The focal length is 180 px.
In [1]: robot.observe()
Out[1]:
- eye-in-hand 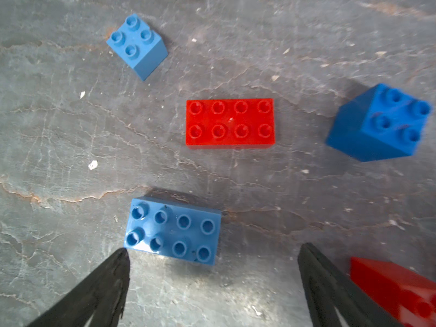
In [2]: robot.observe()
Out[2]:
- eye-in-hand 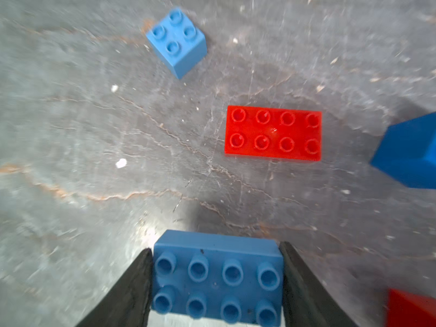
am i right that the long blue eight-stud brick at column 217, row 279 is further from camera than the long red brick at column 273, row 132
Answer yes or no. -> no
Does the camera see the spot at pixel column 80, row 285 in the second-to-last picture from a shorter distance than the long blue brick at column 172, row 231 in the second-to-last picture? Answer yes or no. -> yes
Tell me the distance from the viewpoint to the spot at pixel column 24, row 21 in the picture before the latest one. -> 165 mm
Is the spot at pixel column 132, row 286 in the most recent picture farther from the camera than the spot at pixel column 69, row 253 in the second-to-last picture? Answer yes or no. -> no
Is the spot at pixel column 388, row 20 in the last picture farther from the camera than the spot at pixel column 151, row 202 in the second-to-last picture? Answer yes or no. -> yes
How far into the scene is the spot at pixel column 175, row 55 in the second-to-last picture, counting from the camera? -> 159 mm
